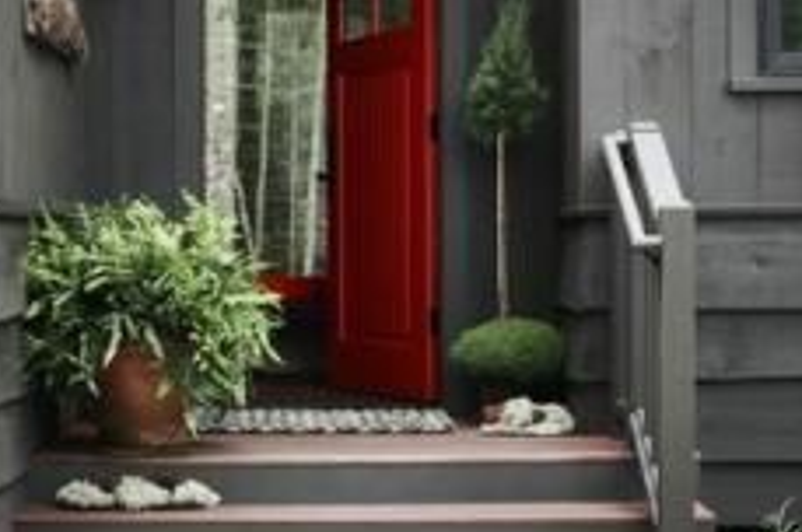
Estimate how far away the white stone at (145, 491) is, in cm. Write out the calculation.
Edge pixels: (114, 493), (170, 493)
True size ~ 16.1 cm
Size in the image = 170 - 114 = 56 px
Focal length ~ 2160 px
Depth = focal length * true size / size in the image = 2160 * 16.1 / 56 = 621.0 cm
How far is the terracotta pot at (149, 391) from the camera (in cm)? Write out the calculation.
Edge pixels: (137, 345), (137, 448)
True size ~ 31.0 cm
Size in the image = 448 - 345 = 103 px
Depth = focal length * true size / size in the image = 2160 * 31.0 / 103 = 650.1 cm
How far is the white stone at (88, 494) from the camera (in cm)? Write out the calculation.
Edge pixels: (55, 495), (114, 495)
True size ~ 16.8 cm
Size in the image = 114 - 55 = 59 px
Depth = focal length * true size / size in the image = 2160 * 16.8 / 59 = 615.1 cm
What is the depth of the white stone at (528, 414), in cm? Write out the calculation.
Edge pixels: (483, 415), (574, 420)
True size ~ 29.7 cm
Size in the image = sqrt((574 - 483)**2 + (420 - 415)**2) = 91 px
Depth = focal length * true size / size in the image = 2160 * 29.7 / 91 = 705.0 cm
